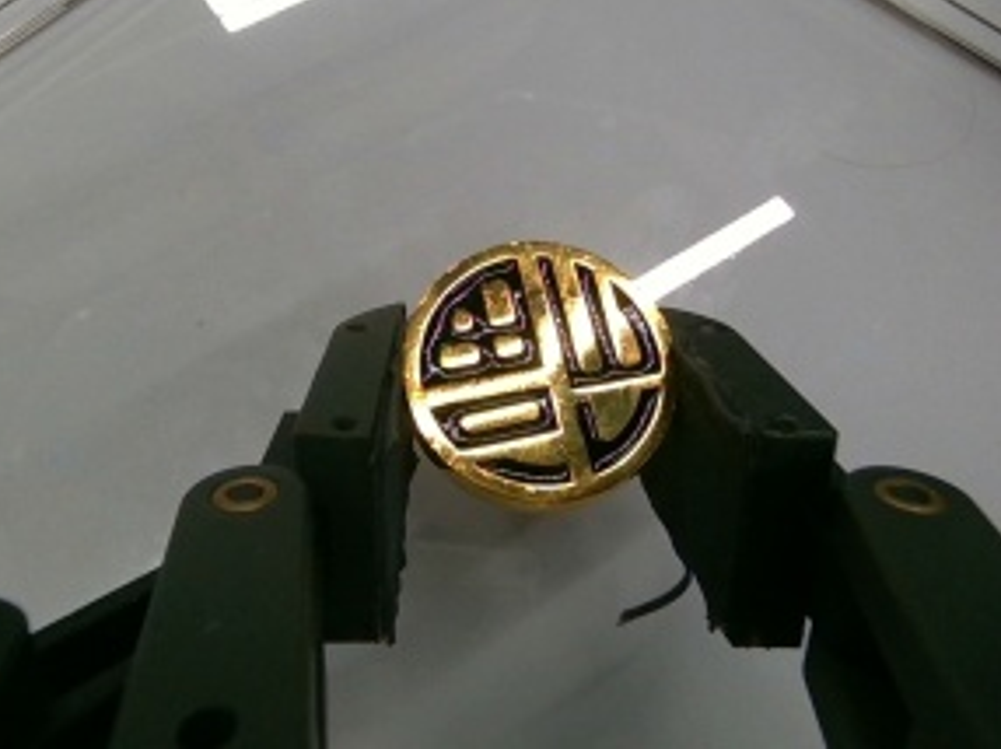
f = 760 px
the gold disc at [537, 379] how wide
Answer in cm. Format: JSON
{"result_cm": 2.9}
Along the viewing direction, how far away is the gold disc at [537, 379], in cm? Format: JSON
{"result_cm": 8.0}
